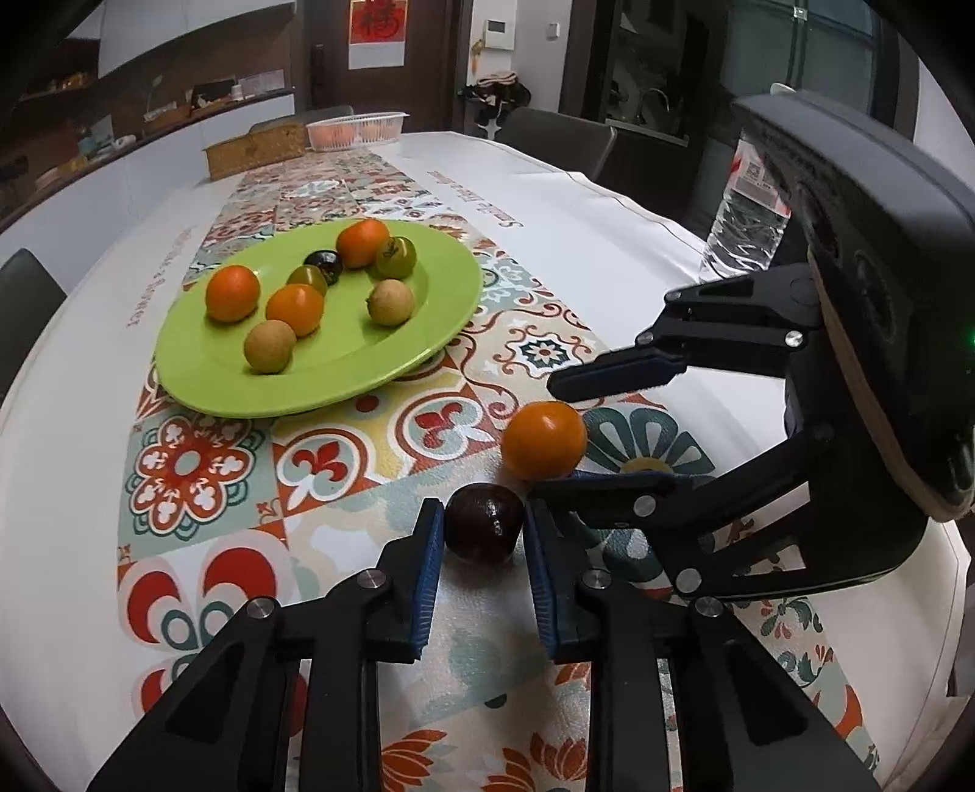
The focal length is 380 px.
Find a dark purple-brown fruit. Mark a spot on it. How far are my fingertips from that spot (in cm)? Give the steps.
Where the fingertips would meet: pixel (482, 511), depth ≈ 13.1 cm
Dark purple-brown fruit: pixel (485, 527), depth ≈ 11.1 cm
Ahead = object depth - fingertip depth = 11.1 - 13.1 = -2.0 cm
Right of the fingertips ≈ 0.1 cm
Down from the fingertips ≈ 0.0 cm
Distance = √(ahead² + right² + down²) = √((-2.0)² + 0.1² + 0.0²) = 2.0 cm
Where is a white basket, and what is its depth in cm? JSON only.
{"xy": [357, 131], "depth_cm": 64.1}
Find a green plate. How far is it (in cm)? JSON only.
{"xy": [305, 403], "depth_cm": 14.3}
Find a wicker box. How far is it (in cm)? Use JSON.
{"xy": [256, 150], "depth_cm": 59.9}
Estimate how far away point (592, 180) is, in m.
0.537
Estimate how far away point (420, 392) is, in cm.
18.0
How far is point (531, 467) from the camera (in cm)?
13.6
